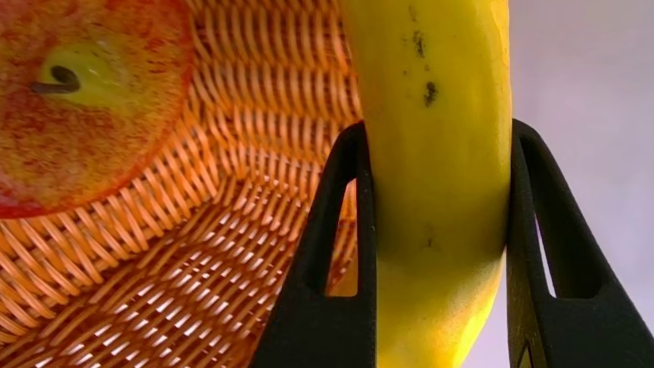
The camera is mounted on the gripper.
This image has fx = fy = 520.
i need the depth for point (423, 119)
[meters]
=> Roughly 0.094 m.
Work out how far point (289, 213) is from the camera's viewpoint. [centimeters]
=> Roughly 24.5 cm from the viewpoint.
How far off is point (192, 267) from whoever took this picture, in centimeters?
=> It's about 23.7 cm away.
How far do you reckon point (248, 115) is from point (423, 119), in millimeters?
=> approx 143 mm
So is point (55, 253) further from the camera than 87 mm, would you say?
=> Yes
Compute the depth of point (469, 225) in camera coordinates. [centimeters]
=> 10.3 cm, roughly.
